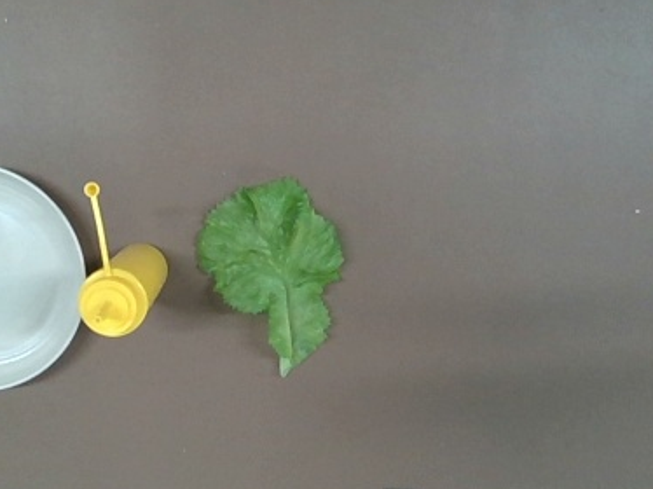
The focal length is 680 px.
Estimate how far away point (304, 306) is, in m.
0.580
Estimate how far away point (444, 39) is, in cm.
56.2
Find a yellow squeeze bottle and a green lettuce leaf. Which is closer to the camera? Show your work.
Yellow squeeze bottle: at (119, 292), depth ≈ 44.3 cm
Green lettuce leaf: at (271, 255), depth ≈ 57.3 cm
Comparison: 44.3 < 57.3
Closer to the camera: yellow squeeze bottle
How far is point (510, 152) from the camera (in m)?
0.576
